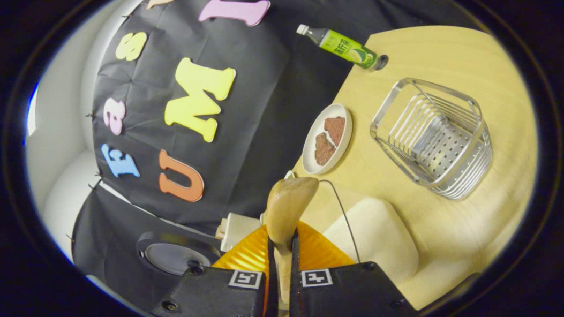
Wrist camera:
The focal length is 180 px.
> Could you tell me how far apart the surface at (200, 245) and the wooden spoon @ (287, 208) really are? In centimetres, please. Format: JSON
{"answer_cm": 36.0}
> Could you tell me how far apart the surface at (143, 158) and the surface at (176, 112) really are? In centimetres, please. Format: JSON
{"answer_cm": 39.7}
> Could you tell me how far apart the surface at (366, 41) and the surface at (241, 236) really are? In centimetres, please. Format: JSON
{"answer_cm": 98.1}
